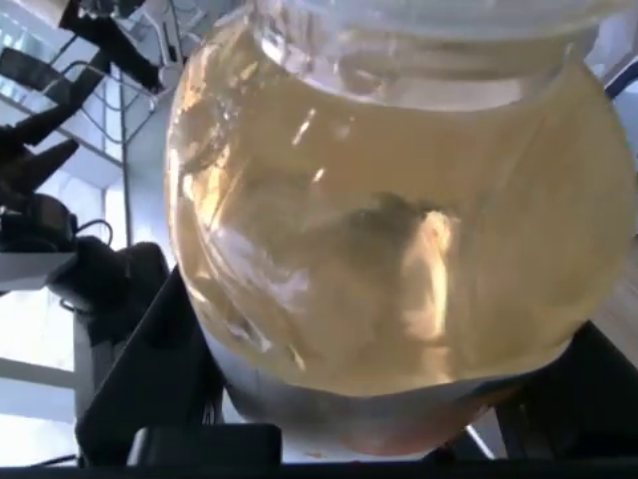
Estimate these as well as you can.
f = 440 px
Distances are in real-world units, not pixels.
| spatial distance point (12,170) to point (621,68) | 61.6cm |
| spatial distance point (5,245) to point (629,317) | 62.2cm |
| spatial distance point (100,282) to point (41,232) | 9.8cm |
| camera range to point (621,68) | 39.5cm |
